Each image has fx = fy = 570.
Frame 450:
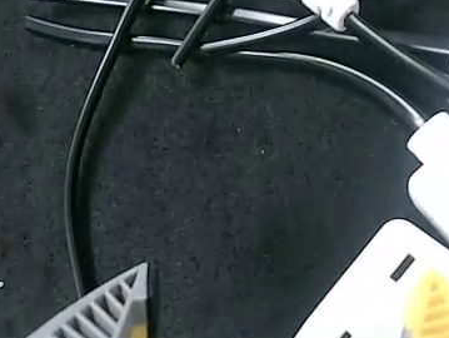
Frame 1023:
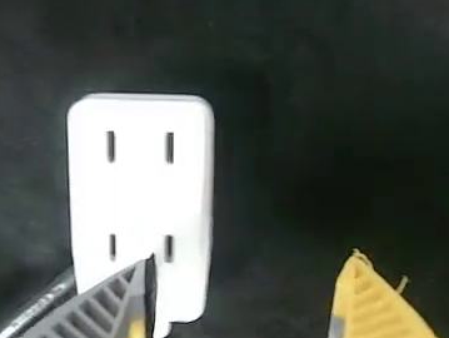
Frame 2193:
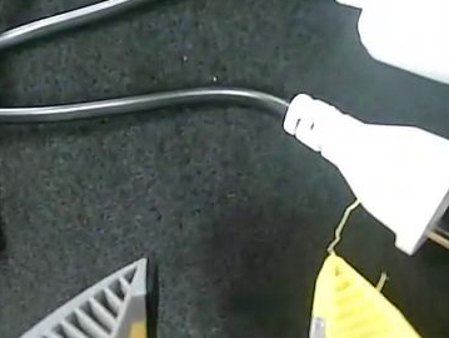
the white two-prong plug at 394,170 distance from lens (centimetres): 11.5
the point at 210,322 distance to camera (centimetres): 13.7
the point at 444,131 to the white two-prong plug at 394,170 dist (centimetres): 1.9
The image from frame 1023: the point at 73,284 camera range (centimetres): 14.6
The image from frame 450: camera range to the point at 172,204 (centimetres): 17.0
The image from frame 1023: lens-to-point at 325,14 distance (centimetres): 13.2
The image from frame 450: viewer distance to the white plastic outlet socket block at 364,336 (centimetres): 13.5
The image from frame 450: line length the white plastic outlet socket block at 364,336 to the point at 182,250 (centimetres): 5.7
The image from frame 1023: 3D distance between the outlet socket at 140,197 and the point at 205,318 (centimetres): 4.0
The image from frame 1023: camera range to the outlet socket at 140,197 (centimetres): 12.9
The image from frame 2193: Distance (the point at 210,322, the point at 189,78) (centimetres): 6.0
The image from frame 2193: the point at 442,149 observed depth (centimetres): 11.2
